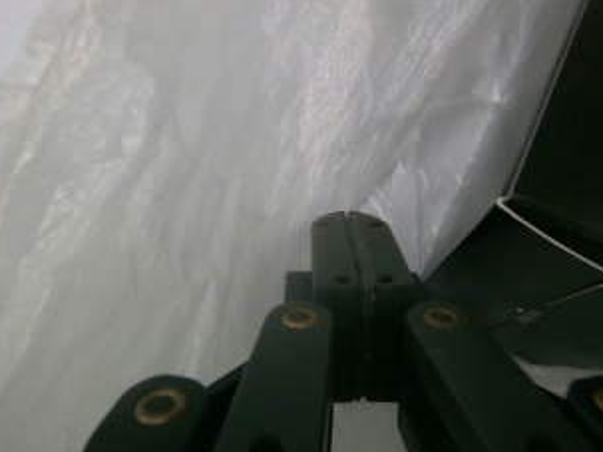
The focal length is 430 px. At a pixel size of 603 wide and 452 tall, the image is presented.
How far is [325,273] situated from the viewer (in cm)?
8.5

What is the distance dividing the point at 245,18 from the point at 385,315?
0.132m

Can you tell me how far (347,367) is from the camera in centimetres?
8.1

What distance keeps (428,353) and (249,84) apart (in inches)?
4.95

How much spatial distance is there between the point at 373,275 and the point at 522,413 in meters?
0.036

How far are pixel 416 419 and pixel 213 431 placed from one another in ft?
0.112

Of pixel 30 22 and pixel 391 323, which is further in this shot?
pixel 30 22

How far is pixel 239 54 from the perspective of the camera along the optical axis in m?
0.161

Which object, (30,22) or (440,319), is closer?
(440,319)

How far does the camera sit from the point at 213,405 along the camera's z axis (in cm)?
6.3

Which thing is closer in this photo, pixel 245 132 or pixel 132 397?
pixel 132 397

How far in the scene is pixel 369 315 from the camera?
0.080m

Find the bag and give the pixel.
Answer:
[182,182]

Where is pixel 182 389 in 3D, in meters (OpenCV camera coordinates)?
(-0.017, 0.023, 0.061)

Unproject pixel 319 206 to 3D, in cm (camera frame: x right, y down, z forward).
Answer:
(0.6, -0.7, 15.1)

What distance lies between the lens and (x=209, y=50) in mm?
160

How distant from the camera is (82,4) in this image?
0.490 feet

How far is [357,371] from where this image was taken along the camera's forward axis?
0.081 m
